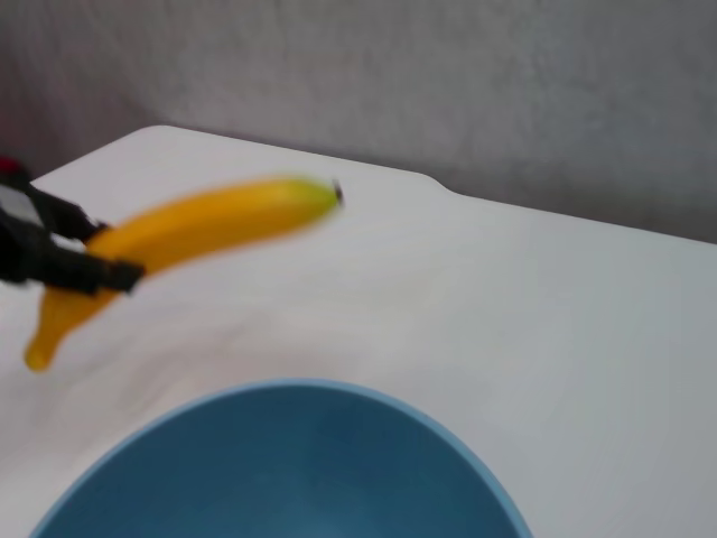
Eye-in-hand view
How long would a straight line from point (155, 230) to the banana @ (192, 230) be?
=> 0.019 m
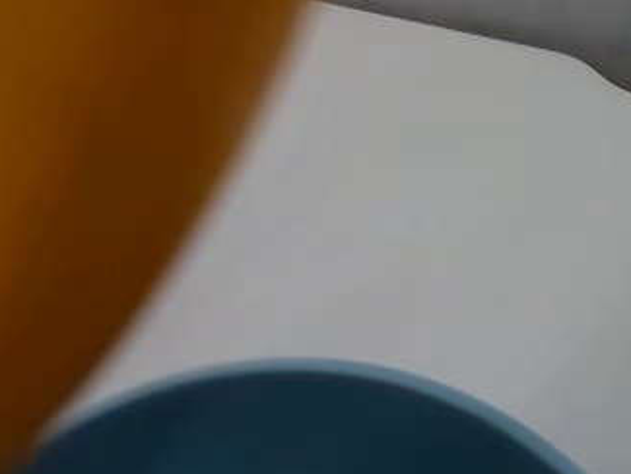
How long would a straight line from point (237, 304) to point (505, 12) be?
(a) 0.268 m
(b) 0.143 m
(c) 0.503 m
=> a
